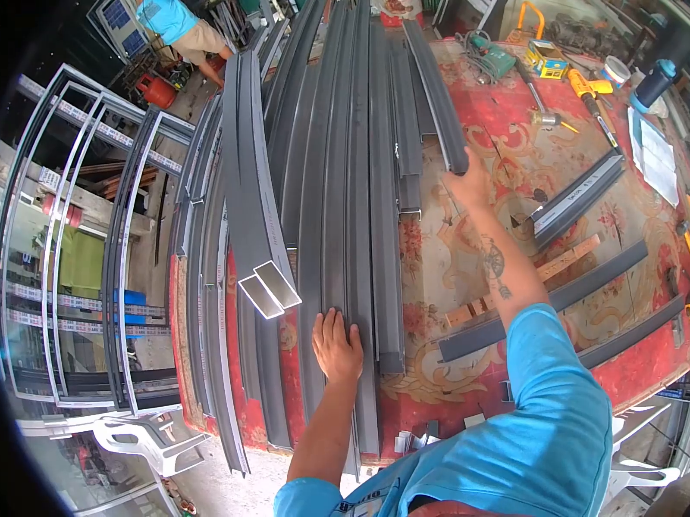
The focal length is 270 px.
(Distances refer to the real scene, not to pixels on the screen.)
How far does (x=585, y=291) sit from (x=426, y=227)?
39.8cm

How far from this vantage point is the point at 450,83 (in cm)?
58.6

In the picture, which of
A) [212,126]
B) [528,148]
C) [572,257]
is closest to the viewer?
[572,257]

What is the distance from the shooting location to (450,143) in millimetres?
512

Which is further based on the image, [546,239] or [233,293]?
[233,293]

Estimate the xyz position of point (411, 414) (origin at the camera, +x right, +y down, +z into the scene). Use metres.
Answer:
(0.125, 0.329, 0.474)

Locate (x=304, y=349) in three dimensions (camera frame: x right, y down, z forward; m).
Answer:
(-0.089, 0.187, 0.528)

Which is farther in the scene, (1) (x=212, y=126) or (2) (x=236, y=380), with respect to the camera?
(1) (x=212, y=126)

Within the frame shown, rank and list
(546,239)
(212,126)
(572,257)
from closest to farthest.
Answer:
1. (572,257)
2. (546,239)
3. (212,126)

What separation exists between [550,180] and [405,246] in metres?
0.396

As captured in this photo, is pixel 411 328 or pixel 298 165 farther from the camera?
pixel 298 165

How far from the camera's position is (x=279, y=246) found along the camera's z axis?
0.508m

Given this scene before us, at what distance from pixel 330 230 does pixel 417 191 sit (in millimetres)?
204

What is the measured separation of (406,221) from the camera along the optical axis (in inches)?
21.82

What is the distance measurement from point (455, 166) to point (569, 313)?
414 mm

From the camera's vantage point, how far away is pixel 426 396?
1.553 feet

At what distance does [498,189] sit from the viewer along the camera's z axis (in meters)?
0.509

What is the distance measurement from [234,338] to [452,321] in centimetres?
51.6

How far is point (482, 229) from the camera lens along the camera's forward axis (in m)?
0.412

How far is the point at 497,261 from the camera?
0.367 meters

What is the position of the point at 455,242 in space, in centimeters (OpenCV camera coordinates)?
(22.8, -3.2, 51.9)

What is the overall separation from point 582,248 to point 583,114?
45.7cm

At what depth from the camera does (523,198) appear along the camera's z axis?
0.488 m
